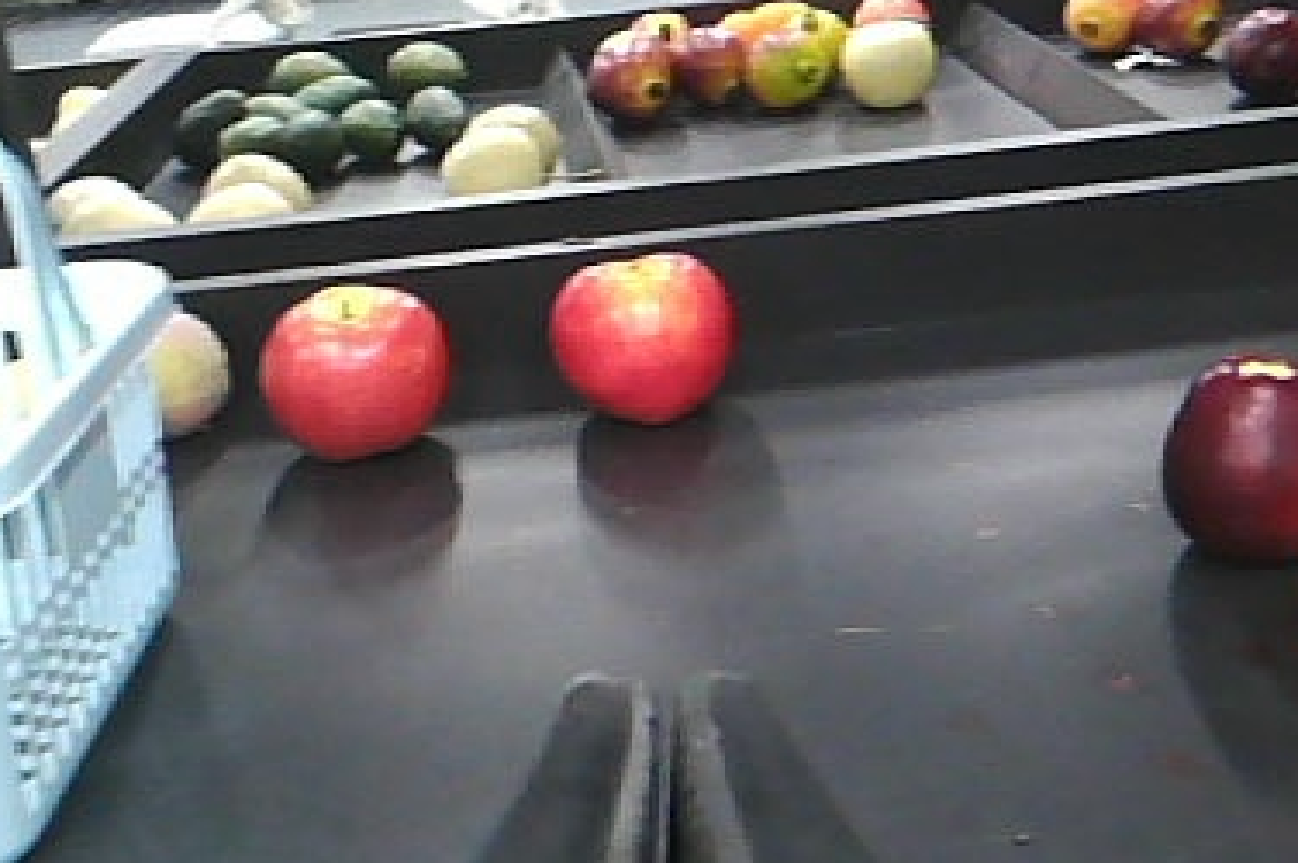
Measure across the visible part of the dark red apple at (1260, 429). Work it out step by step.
Real size ~ 8.3 cm
Opposite edges: (1260, 357), (1260, 560)
Apparent size = 560 - 357 = 203 px
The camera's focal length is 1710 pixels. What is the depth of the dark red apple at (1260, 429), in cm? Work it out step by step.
Depth = focal length * real size / apparent size = 1710 * 8.3 / 203 = 69.9 cm
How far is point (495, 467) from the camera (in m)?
0.897
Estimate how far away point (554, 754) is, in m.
0.101
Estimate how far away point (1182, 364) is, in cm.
93.5
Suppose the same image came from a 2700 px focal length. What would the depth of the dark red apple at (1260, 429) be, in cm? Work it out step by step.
Depth = focal length * real size / apparent size = 2700 * 8.3 / 203 = 110.4 cm
